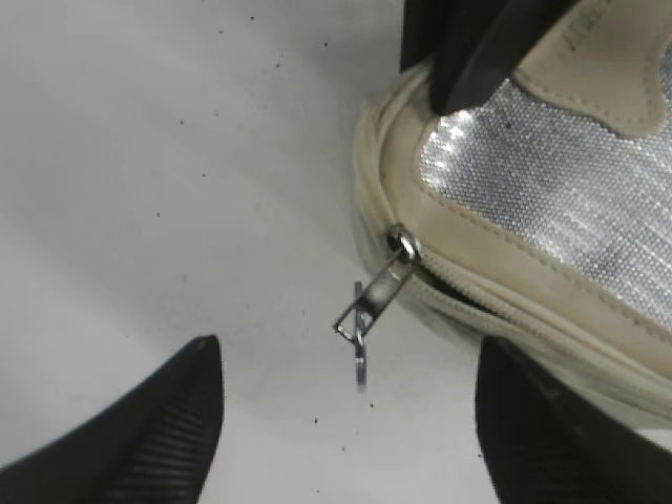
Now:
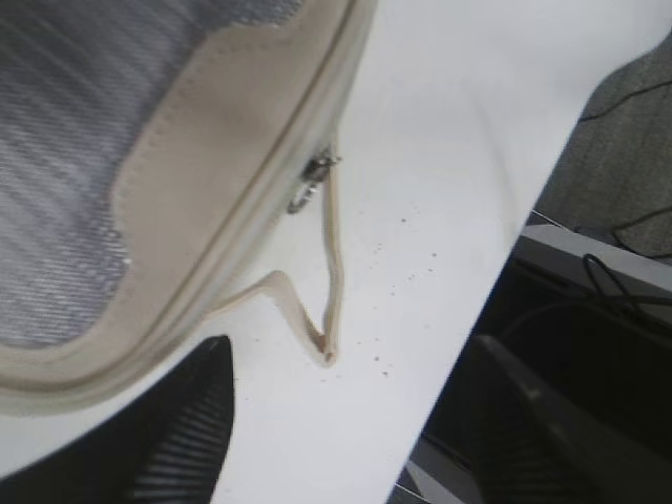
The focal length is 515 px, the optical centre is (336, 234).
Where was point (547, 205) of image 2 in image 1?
out of view
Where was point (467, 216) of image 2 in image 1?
out of view
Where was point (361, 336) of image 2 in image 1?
out of view
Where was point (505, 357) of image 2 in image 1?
on the gripper
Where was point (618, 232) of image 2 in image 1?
out of view
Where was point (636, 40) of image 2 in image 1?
out of view
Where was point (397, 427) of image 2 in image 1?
out of view
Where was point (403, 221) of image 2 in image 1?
out of view
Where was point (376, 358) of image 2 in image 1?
out of view
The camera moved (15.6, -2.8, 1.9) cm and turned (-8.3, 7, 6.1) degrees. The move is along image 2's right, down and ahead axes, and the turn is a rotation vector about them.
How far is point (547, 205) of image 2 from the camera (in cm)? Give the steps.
In image 1: out of view, so can't triangulate
Depth ≈ 103.9 cm
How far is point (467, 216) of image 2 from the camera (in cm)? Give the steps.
In image 1: out of view, so can't triangulate
Depth ≈ 26.9 cm
